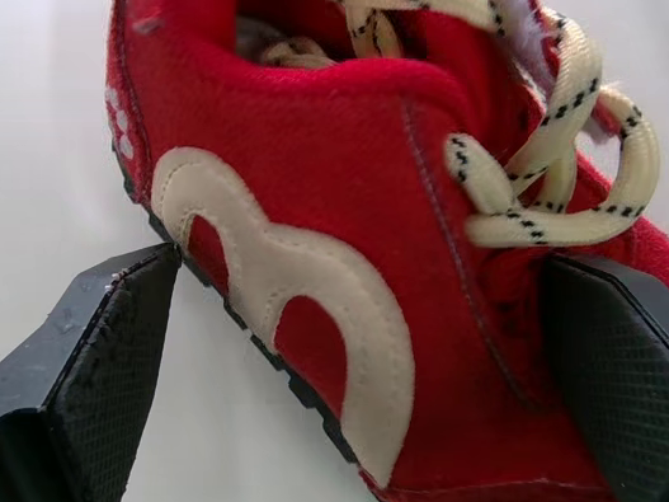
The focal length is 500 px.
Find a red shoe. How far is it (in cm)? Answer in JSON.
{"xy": [339, 195], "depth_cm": 7.3}
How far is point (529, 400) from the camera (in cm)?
8.2
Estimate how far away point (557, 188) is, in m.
0.078
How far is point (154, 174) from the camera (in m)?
0.097
